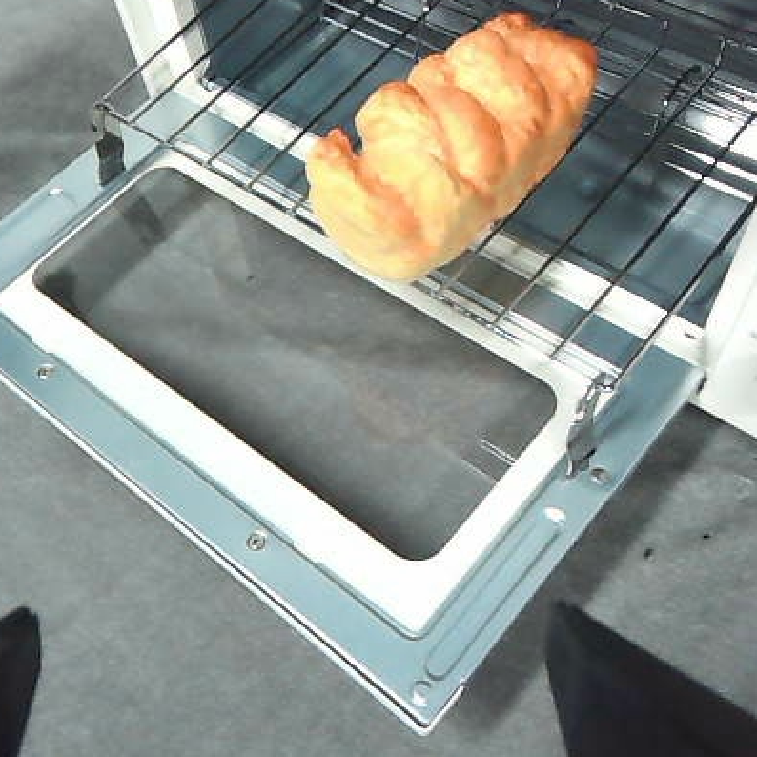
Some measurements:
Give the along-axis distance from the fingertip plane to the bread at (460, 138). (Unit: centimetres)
Roughly 18.1 centimetres

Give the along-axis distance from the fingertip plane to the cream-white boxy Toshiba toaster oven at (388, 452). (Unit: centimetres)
Roughly 22.8 centimetres

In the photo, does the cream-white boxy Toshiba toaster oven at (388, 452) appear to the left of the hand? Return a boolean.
False

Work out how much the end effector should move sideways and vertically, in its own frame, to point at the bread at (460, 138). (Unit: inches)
Right: 2.1 inches / up: 2.3 inches

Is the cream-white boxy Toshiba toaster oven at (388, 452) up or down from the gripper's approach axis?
Down

